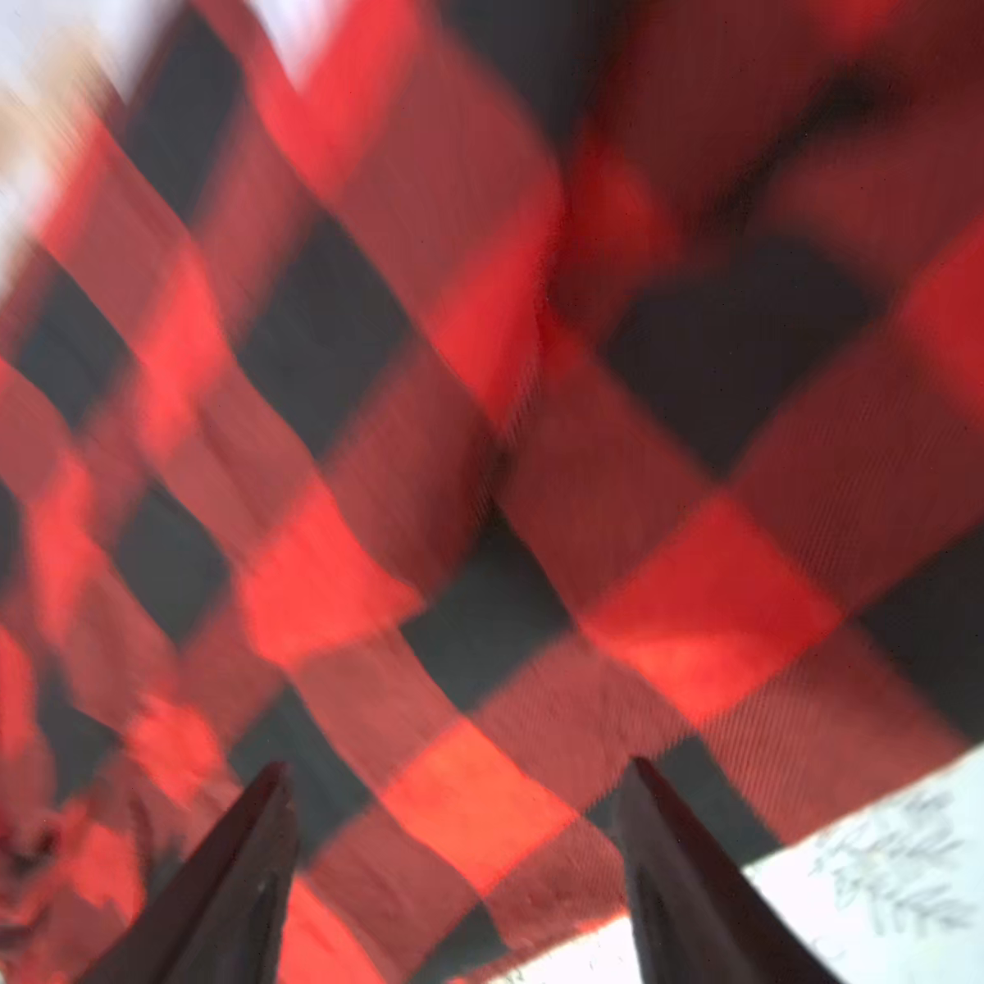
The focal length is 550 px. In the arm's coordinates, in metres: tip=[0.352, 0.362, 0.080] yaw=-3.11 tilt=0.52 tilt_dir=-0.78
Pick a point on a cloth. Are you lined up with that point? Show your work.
Cloth: at (589, 387)
Spot straight below the gripper: (522, 676)
Error right in the image: about 0.015 m
Error up in the image: about 0.067 m
Image right, in the arm's axes = (cos(yaw), sin(yaw)) = (cos(-3.11), sin(-3.11)) = (-1.000, -0.032)
Image up, in the arm's axes = (-sin(yaw), cos(yaw)) = (0.032, -1.000)
Move = error right * image right + error up * image up = 0.015 * (-1.000, -0.032) + 0.067 * (0.032, -1.000) = (-0.013, -0.067) m
New position = tip + move = (0.352, 0.362) + (-0.013, -0.067) = (0.339, 0.295) m
Distance to move = sqrt((-0.013)^2 + (-0.067)^2) = 0.068 m
Lined up (within 0.02 m)? 0.068 >= 0.02, so no
